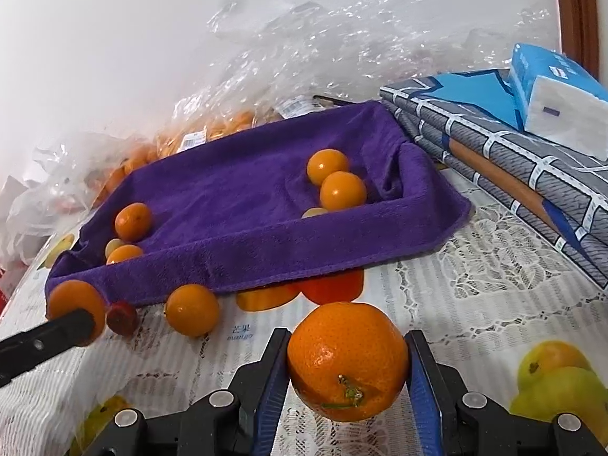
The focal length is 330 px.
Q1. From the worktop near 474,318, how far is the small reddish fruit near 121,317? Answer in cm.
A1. I get 22.3 cm.

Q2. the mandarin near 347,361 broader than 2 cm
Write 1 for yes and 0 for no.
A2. 1

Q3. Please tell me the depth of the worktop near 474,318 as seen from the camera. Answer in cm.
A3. Looks like 15.3 cm.

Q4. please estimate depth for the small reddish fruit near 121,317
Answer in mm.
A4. It's roughly 184 mm from the lens.

